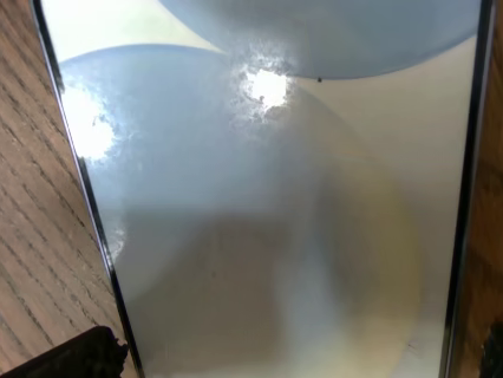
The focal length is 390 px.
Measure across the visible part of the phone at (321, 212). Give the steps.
Actual size ≈ 8.2 cm
Edge pixels: (91, 212), (468, 212)
Size in pixels = 468 - 91 = 377 px
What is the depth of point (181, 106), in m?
0.073
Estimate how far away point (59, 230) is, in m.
0.091
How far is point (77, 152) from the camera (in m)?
0.080
